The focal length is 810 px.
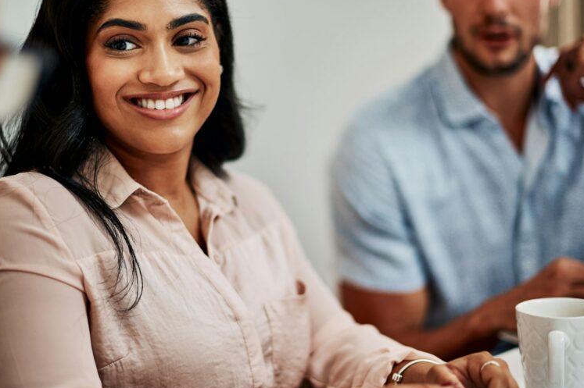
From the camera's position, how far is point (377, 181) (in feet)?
5.32

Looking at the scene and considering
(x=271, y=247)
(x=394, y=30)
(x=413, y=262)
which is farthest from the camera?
(x=394, y=30)

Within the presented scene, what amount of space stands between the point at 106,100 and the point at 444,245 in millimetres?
952

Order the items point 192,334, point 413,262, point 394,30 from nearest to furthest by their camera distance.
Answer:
1. point 192,334
2. point 413,262
3. point 394,30

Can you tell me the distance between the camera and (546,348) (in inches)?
32.2

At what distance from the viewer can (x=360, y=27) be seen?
203 centimetres

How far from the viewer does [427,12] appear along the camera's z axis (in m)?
2.16

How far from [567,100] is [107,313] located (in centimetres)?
108

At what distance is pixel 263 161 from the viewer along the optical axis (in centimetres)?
184

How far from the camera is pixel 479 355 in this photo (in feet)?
2.80

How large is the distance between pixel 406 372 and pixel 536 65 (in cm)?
100

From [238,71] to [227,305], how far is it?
29.2 inches

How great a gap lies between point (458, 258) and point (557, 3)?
1079mm

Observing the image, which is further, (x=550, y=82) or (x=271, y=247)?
(x=550, y=82)

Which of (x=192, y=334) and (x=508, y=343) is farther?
(x=508, y=343)

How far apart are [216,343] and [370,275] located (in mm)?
735

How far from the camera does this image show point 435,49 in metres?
2.20

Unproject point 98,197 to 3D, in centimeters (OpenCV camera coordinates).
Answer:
(-21, 0, 89)

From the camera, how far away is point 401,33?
2.12m

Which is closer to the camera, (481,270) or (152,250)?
(152,250)

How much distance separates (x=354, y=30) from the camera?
202 cm

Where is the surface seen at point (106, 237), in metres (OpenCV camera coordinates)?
(-0.20, 0.05, 0.86)

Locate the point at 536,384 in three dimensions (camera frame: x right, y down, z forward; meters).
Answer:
(0.25, 0.20, 0.83)
